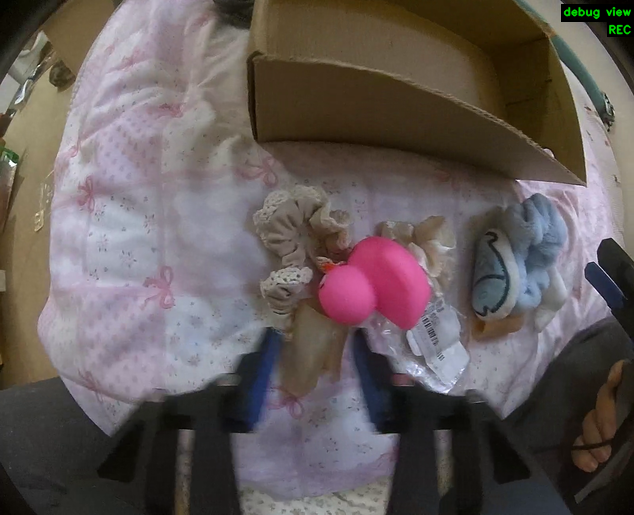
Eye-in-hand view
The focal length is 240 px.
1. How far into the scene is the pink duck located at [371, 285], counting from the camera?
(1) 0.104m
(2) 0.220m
1
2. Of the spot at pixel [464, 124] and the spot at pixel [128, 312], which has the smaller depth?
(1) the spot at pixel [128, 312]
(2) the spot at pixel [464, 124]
2
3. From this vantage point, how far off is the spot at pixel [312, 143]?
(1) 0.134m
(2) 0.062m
1
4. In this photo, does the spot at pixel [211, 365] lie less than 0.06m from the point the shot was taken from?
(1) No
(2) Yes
1
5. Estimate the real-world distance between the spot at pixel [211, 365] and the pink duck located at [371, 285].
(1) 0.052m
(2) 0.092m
2
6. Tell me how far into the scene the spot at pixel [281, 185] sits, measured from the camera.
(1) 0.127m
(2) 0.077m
1
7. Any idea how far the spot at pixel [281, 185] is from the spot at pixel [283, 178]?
0.005m
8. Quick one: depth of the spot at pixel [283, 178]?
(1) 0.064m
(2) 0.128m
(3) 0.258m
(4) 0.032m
2
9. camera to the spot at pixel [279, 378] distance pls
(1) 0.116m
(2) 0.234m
1
